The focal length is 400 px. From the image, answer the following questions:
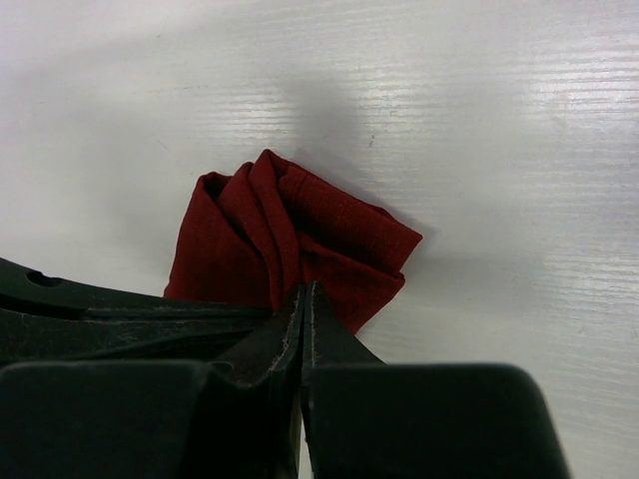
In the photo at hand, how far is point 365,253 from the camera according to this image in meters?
0.17

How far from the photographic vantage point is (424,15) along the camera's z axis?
0.15 metres

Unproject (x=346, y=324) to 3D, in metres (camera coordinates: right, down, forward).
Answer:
(0.011, 0.036, 0.171)

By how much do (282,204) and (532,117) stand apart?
0.10 meters

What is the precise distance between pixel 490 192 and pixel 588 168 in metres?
0.03

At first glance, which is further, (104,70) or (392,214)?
(104,70)

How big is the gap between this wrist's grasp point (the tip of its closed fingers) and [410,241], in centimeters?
4.7

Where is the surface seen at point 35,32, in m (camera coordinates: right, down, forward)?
(-0.158, -0.116, 0.216)

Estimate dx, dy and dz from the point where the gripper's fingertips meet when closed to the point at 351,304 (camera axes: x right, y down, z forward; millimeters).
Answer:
(18, 7, 17)

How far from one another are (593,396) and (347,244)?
0.12m

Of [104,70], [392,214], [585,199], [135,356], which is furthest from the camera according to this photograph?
[104,70]

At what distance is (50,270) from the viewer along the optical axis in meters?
0.27

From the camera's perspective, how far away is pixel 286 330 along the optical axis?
98 millimetres

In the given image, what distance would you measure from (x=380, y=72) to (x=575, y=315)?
0.12 metres

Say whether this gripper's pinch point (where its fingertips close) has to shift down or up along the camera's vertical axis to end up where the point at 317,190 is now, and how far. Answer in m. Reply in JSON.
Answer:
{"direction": "up", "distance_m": 0.041}

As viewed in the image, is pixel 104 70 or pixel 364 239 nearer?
pixel 364 239

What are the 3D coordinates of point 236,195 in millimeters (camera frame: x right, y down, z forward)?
(-36, -20, 169)

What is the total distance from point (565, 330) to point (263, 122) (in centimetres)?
15.6

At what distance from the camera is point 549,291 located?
155 millimetres

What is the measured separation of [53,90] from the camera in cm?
22.2

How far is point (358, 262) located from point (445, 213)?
1.62 inches

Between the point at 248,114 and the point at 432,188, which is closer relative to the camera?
the point at 432,188

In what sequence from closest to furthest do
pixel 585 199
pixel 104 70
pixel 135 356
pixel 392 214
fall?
pixel 135 356 → pixel 585 199 → pixel 392 214 → pixel 104 70

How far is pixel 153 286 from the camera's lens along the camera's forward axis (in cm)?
23.5

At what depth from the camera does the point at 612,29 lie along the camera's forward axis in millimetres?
127

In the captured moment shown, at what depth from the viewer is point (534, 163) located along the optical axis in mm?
146

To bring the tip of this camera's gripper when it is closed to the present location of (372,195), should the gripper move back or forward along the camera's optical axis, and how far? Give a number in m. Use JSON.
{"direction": "forward", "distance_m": 0.022}
